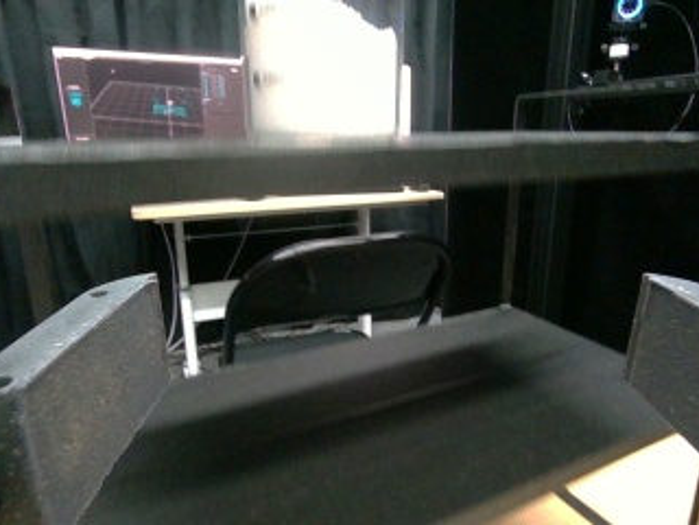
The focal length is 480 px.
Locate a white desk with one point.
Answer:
(287, 202)

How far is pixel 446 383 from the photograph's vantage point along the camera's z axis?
53.9 centimetres

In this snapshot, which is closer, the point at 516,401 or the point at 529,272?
the point at 516,401

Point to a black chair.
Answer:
(330, 292)

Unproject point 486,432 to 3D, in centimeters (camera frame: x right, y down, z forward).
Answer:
(13.1, 16.2, 45.3)

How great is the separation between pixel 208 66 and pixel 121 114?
0.392 m

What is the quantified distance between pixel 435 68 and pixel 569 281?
1.363 meters

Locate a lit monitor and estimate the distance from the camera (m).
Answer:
[147, 92], 1.810 m

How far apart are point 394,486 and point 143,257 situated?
6.383 feet

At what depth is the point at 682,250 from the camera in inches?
46.68

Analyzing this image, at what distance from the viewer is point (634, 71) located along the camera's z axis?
4.222ft

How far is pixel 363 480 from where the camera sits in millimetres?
390

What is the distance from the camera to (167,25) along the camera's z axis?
197.2 centimetres

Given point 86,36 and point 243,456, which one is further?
point 86,36

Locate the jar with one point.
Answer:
(322,66)

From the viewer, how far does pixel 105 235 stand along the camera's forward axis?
201.0cm

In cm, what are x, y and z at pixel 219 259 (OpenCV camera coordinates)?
(-56.2, -1.4, 205.0)

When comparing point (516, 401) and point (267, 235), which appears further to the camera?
point (267, 235)

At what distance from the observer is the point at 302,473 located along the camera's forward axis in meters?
0.397

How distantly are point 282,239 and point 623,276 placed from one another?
1.339 meters

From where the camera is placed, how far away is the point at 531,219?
1516 mm
